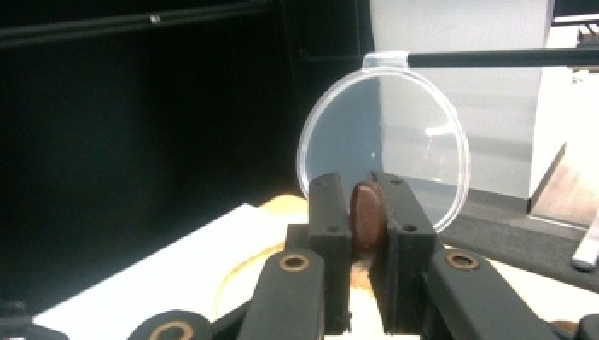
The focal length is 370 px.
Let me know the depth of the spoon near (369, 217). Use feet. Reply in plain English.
Around 0.3 ft.
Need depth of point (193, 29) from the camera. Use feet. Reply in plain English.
Estimated at 4.1 ft.
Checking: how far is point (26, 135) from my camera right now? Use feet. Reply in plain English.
It's about 3.3 ft away.
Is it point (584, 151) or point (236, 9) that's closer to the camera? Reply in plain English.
Point (236, 9) is nearer.
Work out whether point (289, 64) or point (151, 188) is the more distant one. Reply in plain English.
Point (289, 64), it's more distant.
